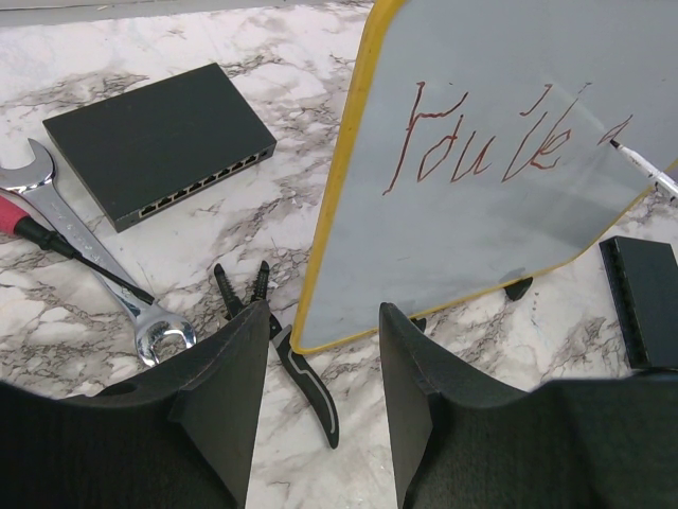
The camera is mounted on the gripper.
Depth estimate for the surface at (60, 208), please. Report lengths in inches. Number only.
12.6
Is there a wrench in view? Reply YES or NO.
YES.
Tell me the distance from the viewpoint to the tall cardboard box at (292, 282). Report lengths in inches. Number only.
Not in frame.
How far is the black box at (159, 138) from me, looking through this camera? Report lengths in inches. Number only.
13.7
